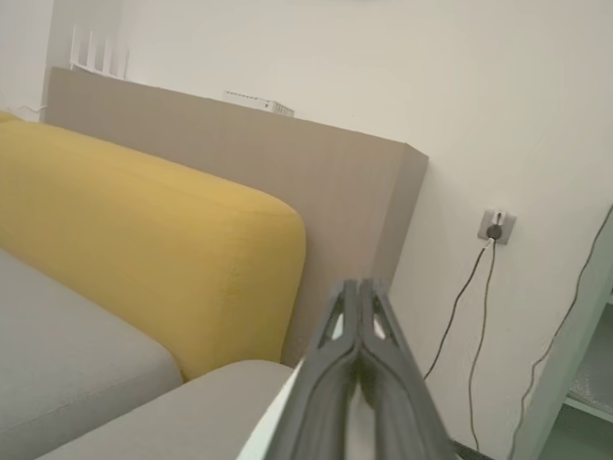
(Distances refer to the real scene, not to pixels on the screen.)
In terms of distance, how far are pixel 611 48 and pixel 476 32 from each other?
0.350m

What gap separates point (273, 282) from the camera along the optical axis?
3.027 feet

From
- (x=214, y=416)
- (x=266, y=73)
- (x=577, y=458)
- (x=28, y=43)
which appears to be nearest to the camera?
(x=214, y=416)

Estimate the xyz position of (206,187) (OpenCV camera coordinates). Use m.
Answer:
(-0.225, -0.094, 0.912)

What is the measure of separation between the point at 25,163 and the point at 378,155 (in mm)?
1002

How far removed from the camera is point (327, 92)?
1292 millimetres

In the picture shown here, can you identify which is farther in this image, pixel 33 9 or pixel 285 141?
pixel 33 9

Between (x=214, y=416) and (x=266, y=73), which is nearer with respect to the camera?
(x=214, y=416)

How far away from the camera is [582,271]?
90.0 centimetres

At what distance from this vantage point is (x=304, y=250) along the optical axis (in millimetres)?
1008

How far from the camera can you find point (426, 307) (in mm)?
1130

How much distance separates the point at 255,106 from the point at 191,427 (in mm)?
912

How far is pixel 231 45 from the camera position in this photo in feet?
4.862

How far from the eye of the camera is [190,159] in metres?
1.262

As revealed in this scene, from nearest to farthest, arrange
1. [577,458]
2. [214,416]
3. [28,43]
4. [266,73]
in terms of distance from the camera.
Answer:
[214,416] → [577,458] → [266,73] → [28,43]

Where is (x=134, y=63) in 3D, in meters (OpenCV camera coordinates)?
(-0.723, -0.702, 1.745)

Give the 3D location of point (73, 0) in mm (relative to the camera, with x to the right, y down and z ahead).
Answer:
(-901, -891, 1614)

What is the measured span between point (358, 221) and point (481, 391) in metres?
0.645

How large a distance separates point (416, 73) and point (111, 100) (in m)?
1.060

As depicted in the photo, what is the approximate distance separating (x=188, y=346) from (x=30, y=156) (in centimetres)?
77.0

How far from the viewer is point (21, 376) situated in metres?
0.610

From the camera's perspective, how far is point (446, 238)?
3.602 ft

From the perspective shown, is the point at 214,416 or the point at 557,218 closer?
the point at 214,416
